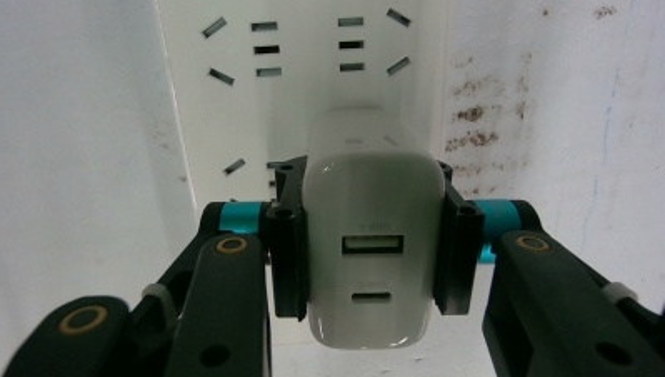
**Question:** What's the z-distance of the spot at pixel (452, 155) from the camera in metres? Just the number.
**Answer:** 0.15

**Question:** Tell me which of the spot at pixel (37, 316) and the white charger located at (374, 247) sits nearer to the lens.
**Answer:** white charger located at (374, 247)

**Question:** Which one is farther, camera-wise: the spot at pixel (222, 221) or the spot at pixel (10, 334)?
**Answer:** spot at pixel (10, 334)

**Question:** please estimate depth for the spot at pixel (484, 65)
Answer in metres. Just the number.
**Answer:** 0.14

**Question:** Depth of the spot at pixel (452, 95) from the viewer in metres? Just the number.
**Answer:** 0.14

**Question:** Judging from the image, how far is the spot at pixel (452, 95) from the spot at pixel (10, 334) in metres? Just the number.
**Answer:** 0.22

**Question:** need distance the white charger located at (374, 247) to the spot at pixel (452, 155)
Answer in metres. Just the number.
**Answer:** 0.08

